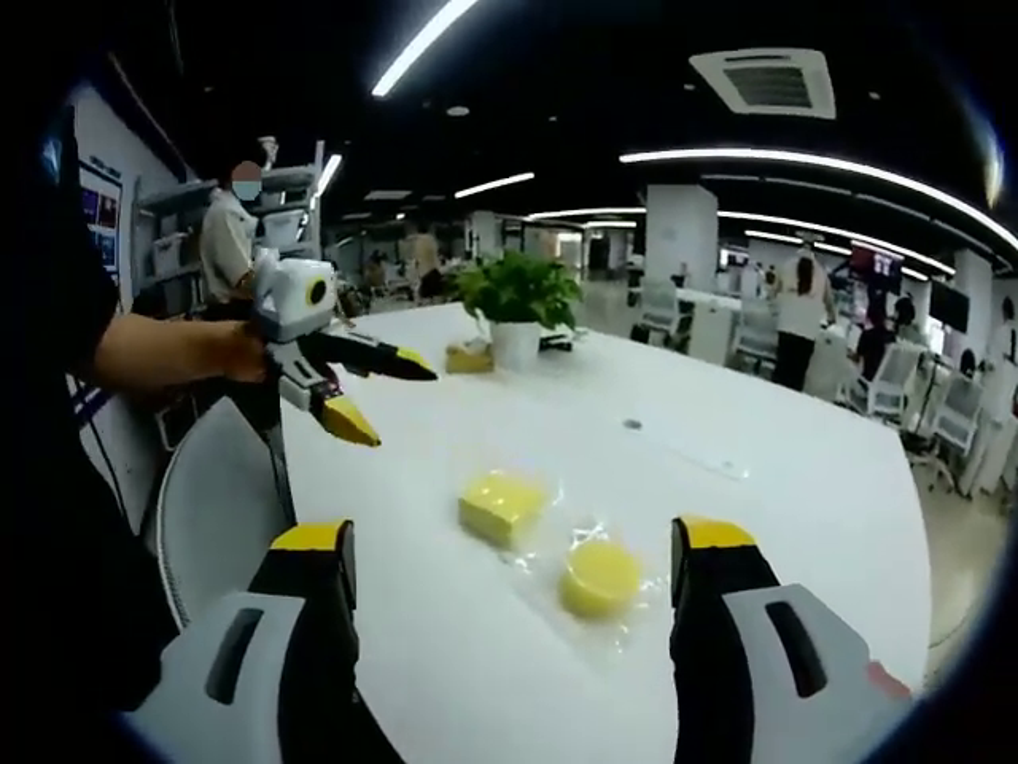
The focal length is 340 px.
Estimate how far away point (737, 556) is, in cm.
6.8
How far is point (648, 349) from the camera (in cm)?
113.8
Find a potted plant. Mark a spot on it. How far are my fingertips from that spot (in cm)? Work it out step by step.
Where the fingertips would meet: at (540, 514), depth ≈ 12.8 cm
Potted plant: at (520, 293), depth ≈ 85.8 cm
Forward = object depth - fingertip depth = 85.8 - 12.8 = 73.0 cm
Right of the fingertips ≈ 1.2 cm
Down from the fingertips ≈ -27.2 cm
Distance = √(forward² + right² + down²) = √(73.0² + 1.2² + (-27.2)²) = 77.9 cm
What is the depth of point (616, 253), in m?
5.486
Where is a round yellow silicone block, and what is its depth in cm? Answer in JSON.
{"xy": [598, 588], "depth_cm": 26.0}
